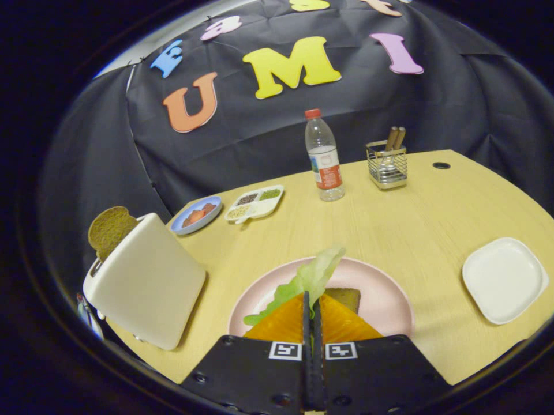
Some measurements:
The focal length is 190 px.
A straight line from the pink plate near column 382, row 294 to the divided seasoning dish near column 254, row 204 would be 15.6 in long.
Between the small blue dish near column 197, row 215 and the pale wooden table near column 405, row 230, the greater distance from the camera belongs to the small blue dish.
Looking through the camera, the pink plate near column 382, row 294 is about 6.2 in away.
The distance from the small blue dish near column 197, row 215 to the pale wooden table near column 405, row 230 is 22.0 in.
